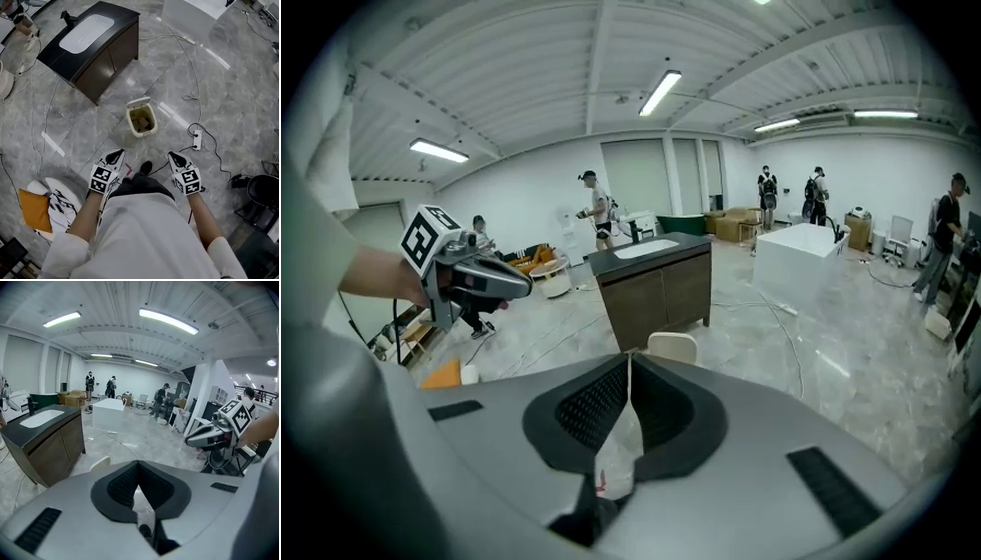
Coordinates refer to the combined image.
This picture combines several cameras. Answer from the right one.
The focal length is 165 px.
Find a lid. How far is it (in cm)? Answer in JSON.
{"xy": [673, 347], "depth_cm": 57.6}
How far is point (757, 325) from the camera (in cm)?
118.4
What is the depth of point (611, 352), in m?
1.301
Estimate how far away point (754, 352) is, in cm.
97.2
